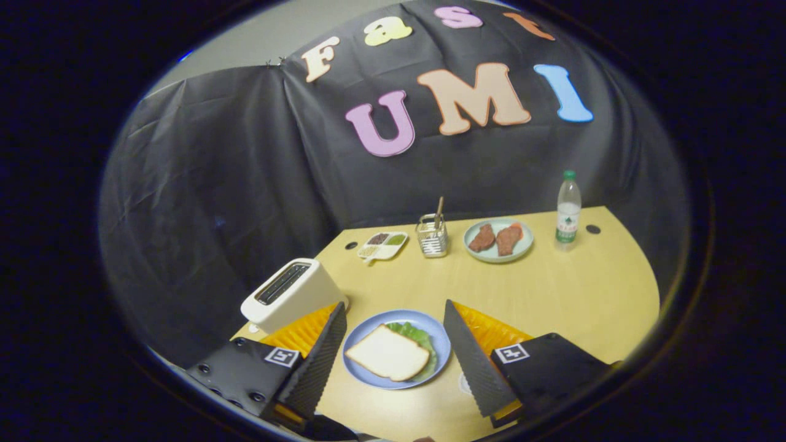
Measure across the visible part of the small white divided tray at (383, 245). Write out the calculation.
Actual span ~ 17.1 cm
Edge pixels: (358, 249), (405, 242)
Span in the image = sqrt((405 - 358)**2 + (249 - 242)**2) = 48 px
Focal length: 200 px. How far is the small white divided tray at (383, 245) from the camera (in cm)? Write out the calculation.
Distance = focal length * actual span / span in the image = 200 * 17.1 / 48 = 71.3 cm
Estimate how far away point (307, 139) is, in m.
0.910
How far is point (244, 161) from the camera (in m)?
0.730
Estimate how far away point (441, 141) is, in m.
0.688
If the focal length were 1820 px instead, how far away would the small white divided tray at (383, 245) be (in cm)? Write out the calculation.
Distance = focal length * actual span / span in the image = 1820 * 17.1 / 48 = 648.4 cm
